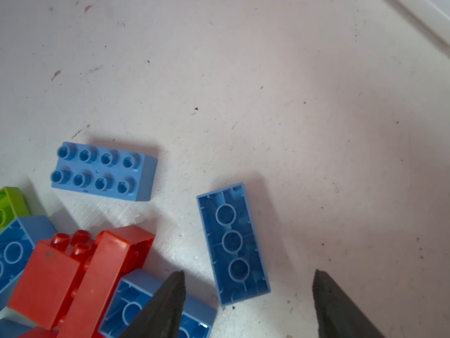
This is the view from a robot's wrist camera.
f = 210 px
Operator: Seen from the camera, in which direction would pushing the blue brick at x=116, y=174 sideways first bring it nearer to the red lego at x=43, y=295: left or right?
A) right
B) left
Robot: B) left
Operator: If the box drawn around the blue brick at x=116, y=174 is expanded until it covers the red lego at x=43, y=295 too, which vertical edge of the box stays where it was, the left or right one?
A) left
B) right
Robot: B) right
